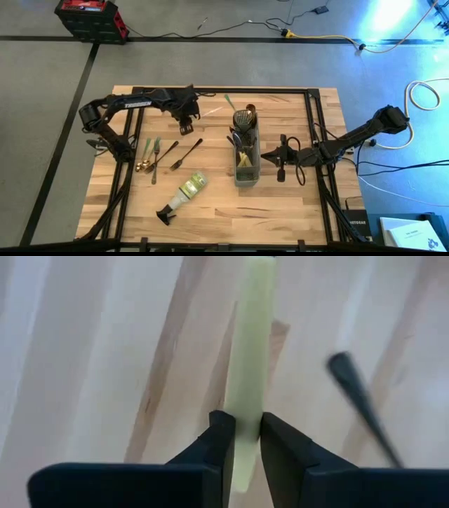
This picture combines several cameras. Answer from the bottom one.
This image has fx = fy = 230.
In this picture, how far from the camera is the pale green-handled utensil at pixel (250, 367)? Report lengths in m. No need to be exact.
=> 0.09 meters
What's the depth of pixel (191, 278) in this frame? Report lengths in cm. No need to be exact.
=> 16 centimeters
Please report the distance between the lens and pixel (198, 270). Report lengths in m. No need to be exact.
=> 0.16 meters
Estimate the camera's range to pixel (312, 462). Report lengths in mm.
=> 60 millimeters
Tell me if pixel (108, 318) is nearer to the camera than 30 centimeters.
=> yep
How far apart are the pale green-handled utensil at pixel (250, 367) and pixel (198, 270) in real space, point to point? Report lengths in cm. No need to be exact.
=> 11 centimeters
